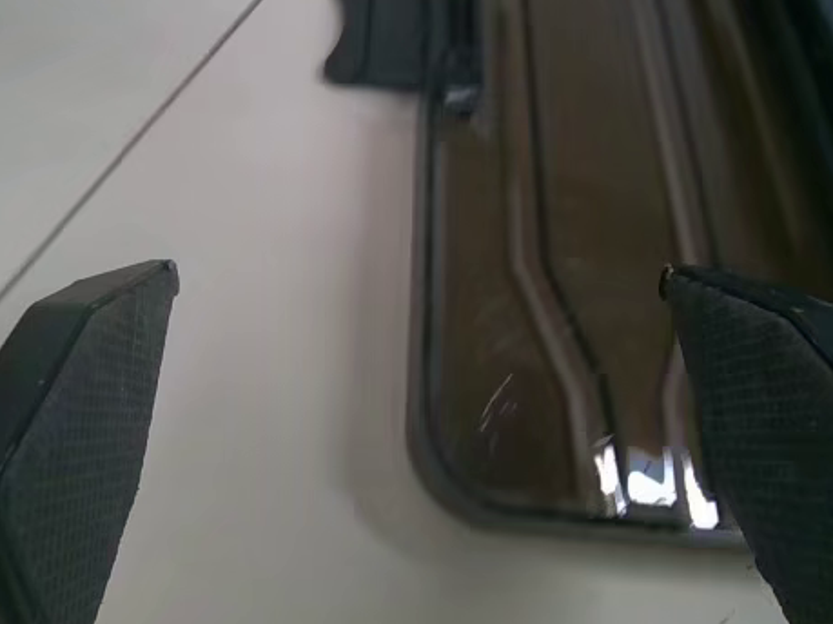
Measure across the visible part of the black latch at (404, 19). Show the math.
True size ≈ 3.1 cm
Edge pixels: (343, 19), (476, 19)
Apparent size = 476 - 343 = 133 px
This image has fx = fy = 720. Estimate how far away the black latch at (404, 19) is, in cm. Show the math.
Distance = focal length · true size / apparent size = 720 · 3.1 / 133 = 16.8 cm
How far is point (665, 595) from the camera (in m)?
0.11
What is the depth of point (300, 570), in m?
0.10
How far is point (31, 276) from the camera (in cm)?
12.7
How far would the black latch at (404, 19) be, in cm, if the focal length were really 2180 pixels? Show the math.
Distance = focal length · true size / apparent size = 2180 · 3.1 / 133 = 50.8 cm
